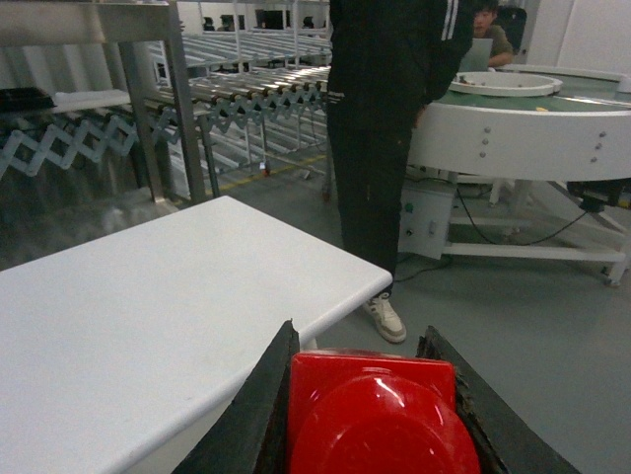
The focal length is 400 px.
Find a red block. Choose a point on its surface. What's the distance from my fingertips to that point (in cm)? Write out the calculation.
Where the fingertips would meet: pixel (355, 336), depth ≈ 10.1 cm
Red block: pixel (380, 420), depth ≈ 6.2 cm
Ahead = object depth − fingertip depth = 6.2 − 10.1 = -3.9 cm
Right of the fingertips ≈ 0.0 cm
Down from the fingertips ≈ 0.4 cm
Total distance = √(ahead² + right² + down²) = √((-3.9)² + 0.0² + 0.4²) = 3.9 cm
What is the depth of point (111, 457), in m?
0.38
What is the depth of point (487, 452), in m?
0.07
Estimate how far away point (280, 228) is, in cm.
79.2
